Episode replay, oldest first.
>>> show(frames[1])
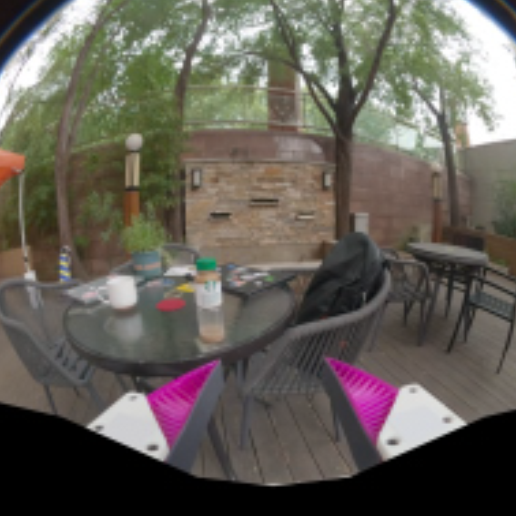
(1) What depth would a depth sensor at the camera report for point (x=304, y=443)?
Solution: Its depth is about 2.8 ft.
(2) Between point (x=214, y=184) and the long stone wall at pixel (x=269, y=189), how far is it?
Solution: Straight line: 2.9 ft.
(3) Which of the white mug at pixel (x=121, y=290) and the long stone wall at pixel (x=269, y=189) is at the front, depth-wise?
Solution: Closer: the white mug
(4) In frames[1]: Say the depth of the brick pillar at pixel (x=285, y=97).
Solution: Estimated at 12.0 ft.
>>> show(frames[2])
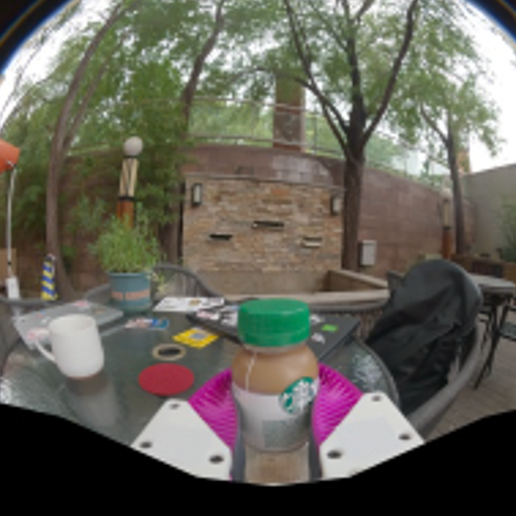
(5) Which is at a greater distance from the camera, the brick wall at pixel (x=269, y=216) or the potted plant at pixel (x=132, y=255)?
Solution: It's the brick wall.
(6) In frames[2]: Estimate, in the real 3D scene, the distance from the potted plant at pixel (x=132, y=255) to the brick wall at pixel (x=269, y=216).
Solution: Close to 10.1 ft.
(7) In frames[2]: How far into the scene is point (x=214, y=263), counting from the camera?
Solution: I'd say 11.2 ft.
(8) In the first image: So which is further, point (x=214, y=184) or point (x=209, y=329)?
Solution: The farther one is point (x=214, y=184).
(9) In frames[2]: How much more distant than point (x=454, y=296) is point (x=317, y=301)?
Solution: Point (x=317, y=301) sits 4.8 ft further back.
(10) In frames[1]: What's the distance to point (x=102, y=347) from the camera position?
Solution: 1.3 ft from the camera.
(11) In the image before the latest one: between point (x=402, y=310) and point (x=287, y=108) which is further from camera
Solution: Farther: point (x=287, y=108)
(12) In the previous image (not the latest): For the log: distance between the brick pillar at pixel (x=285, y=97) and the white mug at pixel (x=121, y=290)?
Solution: It comes to 14.5 ft.
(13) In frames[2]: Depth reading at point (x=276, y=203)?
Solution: It's about 11.7 ft away.
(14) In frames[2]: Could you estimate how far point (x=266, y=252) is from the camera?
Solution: 11.8 ft or so.
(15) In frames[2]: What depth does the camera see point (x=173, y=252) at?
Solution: Depth: 10.0 ft.
